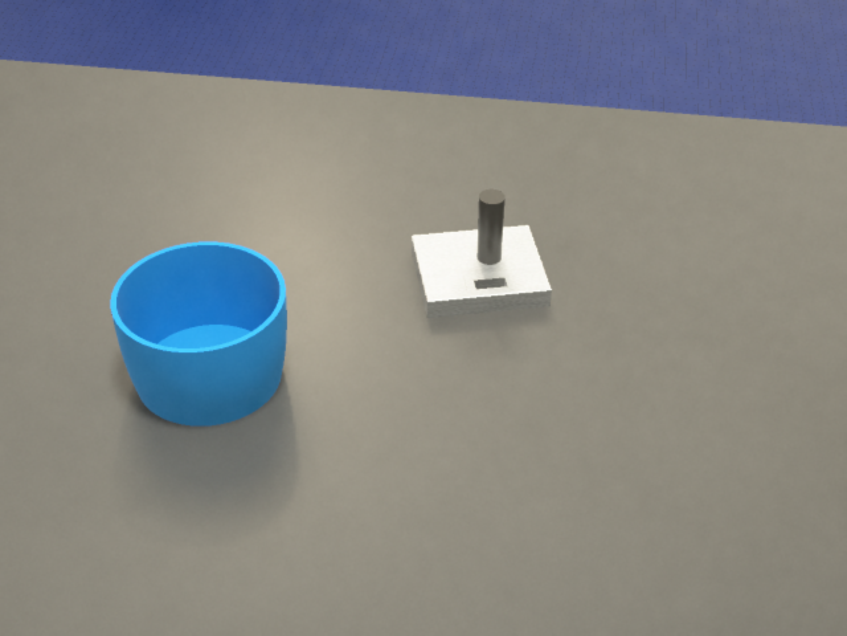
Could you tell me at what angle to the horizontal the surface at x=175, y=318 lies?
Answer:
81°
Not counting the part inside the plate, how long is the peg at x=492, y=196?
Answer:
38 millimetres
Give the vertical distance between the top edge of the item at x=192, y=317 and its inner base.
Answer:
46 millimetres
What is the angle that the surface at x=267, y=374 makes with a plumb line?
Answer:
7°
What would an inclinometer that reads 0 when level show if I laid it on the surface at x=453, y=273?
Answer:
0°
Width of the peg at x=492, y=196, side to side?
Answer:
13 millimetres
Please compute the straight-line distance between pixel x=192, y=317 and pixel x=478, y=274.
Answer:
144 millimetres
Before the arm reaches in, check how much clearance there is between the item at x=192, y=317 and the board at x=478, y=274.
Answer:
75 millimetres
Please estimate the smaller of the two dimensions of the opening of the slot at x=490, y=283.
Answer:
7 millimetres
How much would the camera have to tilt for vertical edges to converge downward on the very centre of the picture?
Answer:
50°
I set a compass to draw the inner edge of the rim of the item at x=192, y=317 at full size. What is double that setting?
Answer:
74 millimetres
